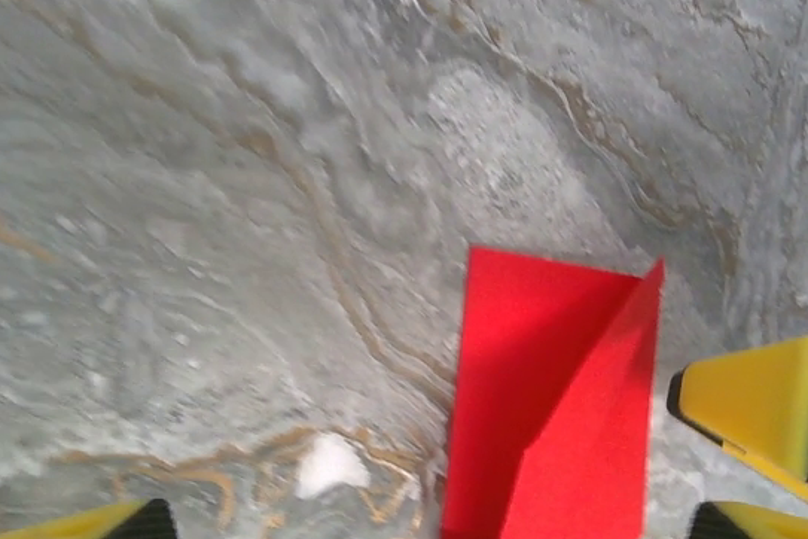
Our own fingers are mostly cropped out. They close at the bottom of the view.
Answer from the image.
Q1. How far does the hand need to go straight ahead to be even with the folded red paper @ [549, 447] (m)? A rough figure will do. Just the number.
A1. 0.08

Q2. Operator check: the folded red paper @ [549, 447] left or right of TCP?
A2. right

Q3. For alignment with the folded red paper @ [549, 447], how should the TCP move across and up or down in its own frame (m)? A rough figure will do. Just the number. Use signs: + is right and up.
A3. (0.04, -0.04)

